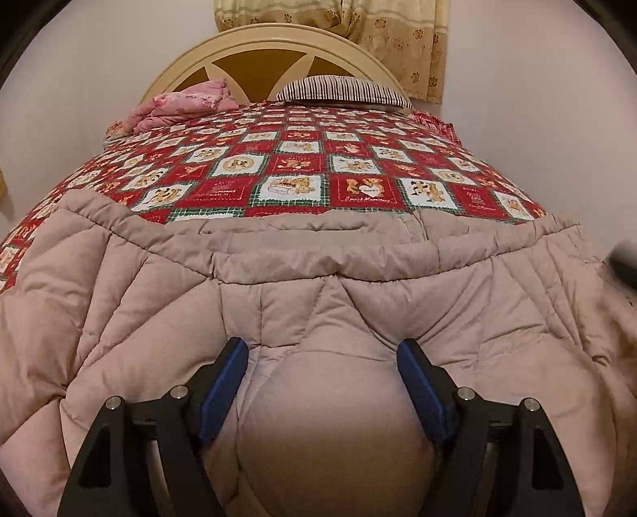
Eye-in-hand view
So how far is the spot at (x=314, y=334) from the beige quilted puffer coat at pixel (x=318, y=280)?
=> 2.8 centimetres.
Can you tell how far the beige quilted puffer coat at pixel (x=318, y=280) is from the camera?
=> 13.0 centimetres.
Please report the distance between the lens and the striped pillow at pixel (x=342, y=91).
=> 98.2 centimetres.
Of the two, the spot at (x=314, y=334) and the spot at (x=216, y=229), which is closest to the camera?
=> The spot at (x=314, y=334).
